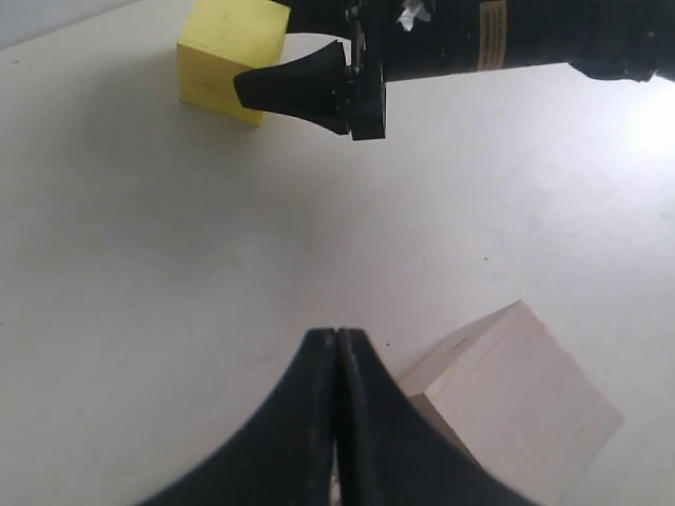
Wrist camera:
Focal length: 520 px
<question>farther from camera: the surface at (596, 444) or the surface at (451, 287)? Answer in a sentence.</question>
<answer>My answer is the surface at (451, 287).</answer>
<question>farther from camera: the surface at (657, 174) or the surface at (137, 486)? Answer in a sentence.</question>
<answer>My answer is the surface at (657, 174).</answer>
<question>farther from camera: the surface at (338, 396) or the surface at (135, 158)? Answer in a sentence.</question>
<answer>My answer is the surface at (135, 158).</answer>
